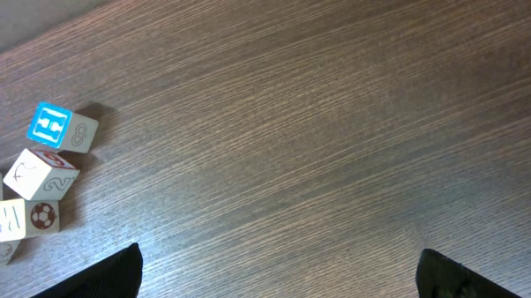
Distance from the fingertips to the baseball block at pixel column 28, row 217: 22.1 centimeters.
With respect to the gripper tips, the lateral displacement of the cube at pixel column 62, row 129 is 16.7 centimeters to the left.
The camera is separated from the cube at pixel column 62, row 129 by 21.6 centimeters.
